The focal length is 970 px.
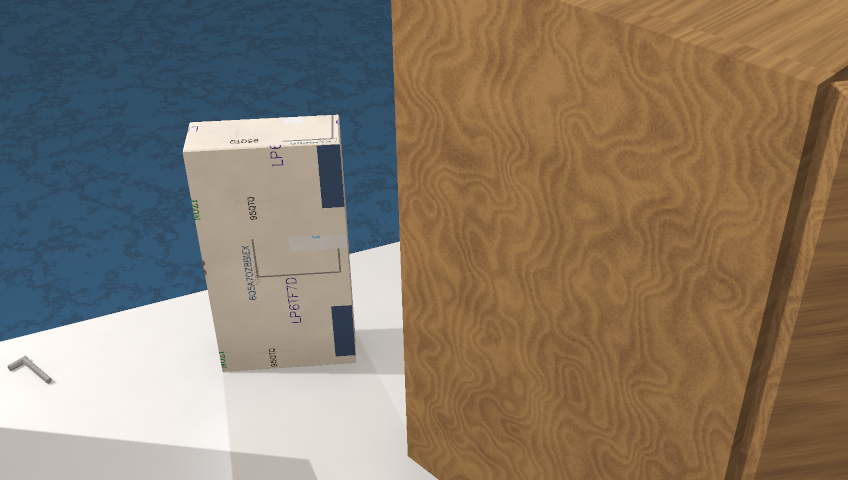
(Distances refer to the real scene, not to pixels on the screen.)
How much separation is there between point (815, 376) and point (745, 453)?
5.3 centimetres

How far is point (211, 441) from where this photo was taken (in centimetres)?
63.7

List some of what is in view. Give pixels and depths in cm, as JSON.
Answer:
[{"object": "hex key", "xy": [30, 367], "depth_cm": 69.4}]

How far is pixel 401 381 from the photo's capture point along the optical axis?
0.681 m

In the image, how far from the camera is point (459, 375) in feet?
1.773

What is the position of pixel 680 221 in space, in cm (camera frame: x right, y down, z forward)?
(10.0, -0.7, 37.9)

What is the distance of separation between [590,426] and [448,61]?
189mm

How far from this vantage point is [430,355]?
1.816ft

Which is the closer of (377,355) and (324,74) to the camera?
(377,355)

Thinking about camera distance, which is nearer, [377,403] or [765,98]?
[765,98]

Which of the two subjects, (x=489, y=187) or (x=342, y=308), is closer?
(x=489, y=187)

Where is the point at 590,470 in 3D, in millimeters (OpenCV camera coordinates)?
(84, 116, 489)

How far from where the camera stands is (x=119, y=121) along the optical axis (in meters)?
2.787

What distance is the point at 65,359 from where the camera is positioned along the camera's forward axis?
2.315ft

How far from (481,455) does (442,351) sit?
0.068 meters

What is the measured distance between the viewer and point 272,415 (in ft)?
2.152

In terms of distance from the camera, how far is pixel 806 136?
32.5 cm

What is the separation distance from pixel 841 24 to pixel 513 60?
0.127 m
